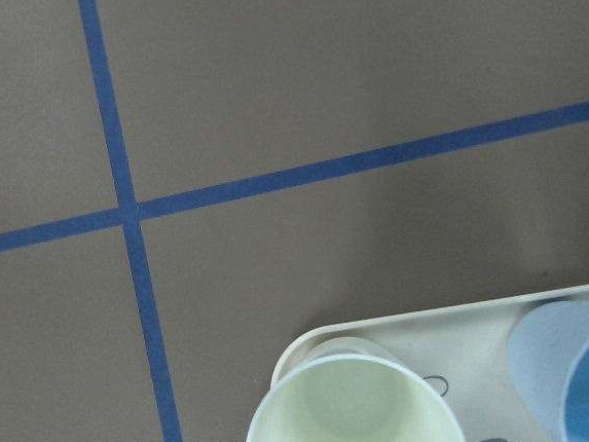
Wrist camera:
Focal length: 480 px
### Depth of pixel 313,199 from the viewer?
The camera is 0.254 m from pixel 313,199.

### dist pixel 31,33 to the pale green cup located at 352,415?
About 0.275 m, straight-line.

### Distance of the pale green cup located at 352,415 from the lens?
It's about 0.244 m away.

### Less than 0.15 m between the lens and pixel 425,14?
no

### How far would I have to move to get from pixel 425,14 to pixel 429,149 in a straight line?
0.072 m

